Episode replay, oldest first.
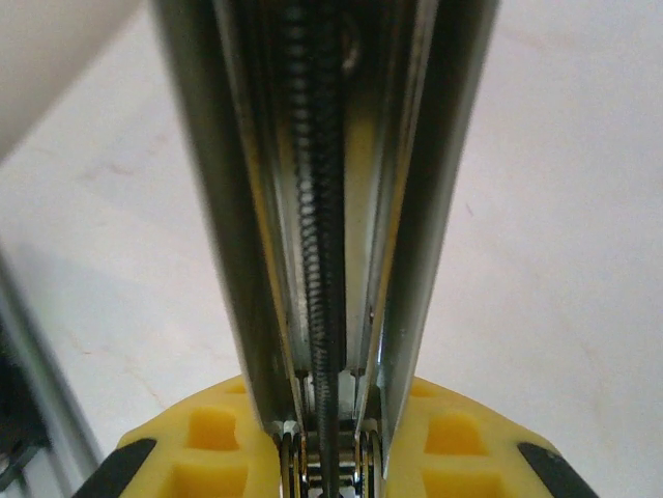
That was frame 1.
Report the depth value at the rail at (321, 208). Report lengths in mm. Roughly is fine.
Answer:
About 51 mm from the camera.
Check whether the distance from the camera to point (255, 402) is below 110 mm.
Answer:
yes
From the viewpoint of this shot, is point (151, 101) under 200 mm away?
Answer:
no
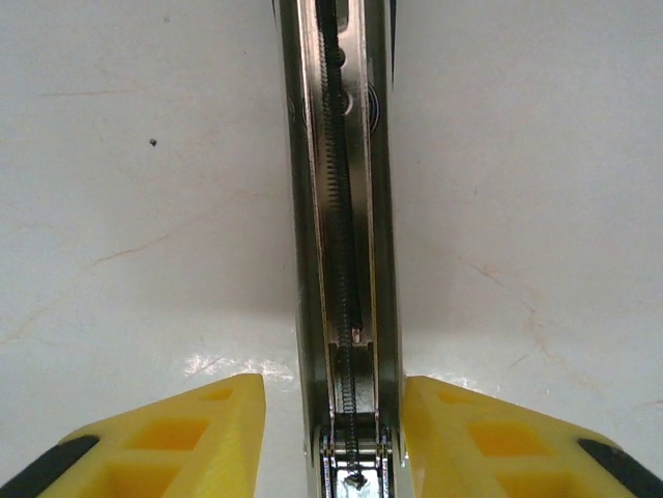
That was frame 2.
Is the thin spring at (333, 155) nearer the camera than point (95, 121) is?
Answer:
yes
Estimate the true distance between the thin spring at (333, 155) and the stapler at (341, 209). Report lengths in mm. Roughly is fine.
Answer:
Estimated: 11 mm.
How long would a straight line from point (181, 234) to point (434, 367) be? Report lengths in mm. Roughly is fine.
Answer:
It comes to 83 mm.
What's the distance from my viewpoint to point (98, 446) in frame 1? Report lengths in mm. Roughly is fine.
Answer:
Around 288 mm.
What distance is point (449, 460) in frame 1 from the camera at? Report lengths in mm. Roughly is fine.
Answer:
58 mm from the camera.
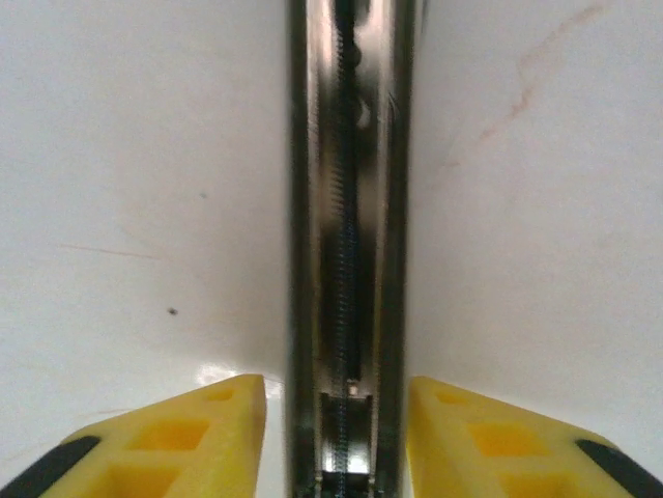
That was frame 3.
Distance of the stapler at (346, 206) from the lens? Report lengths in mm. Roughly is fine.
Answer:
It's about 83 mm away.
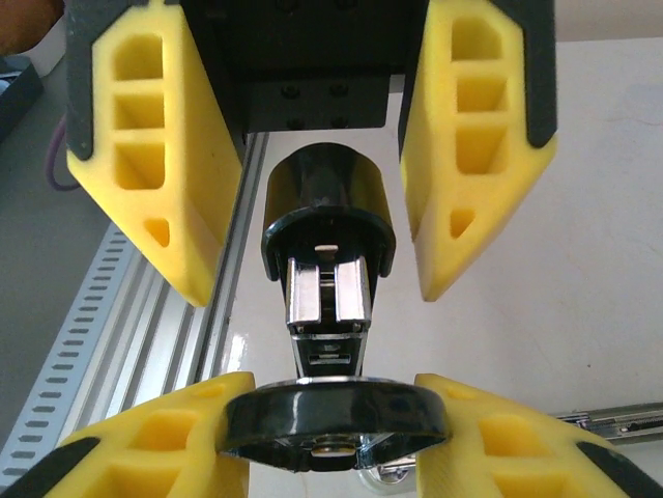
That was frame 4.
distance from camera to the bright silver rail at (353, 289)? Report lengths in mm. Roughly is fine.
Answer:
Roughly 73 mm from the viewpoint.
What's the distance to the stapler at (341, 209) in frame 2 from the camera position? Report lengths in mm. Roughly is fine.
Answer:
Roughly 85 mm from the viewpoint.
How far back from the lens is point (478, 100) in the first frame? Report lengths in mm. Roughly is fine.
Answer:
It's about 276 mm away.
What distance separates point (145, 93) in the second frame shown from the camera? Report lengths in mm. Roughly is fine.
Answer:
It's 110 mm away.
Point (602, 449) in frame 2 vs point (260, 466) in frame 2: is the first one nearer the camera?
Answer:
yes
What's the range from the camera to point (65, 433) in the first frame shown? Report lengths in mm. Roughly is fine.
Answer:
It's 303 mm away.
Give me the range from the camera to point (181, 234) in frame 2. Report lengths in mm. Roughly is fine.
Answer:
About 118 mm from the camera.
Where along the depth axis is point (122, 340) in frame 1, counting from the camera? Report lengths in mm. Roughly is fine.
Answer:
I'd estimate 314 mm.
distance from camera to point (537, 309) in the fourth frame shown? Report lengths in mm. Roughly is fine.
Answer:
It's about 334 mm away.
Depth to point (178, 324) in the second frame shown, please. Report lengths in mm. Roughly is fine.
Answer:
Approximately 124 mm.
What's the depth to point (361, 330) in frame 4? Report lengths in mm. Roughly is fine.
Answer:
Estimated at 74 mm.
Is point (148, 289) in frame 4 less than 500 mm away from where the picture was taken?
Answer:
yes
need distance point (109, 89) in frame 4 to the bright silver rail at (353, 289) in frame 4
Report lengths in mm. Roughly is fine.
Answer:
Roughly 65 mm.
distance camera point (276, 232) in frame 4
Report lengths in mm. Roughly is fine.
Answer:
Roughly 77 mm from the viewpoint.
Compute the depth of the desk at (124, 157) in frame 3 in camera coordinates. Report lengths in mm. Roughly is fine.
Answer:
I'd say 97 mm.
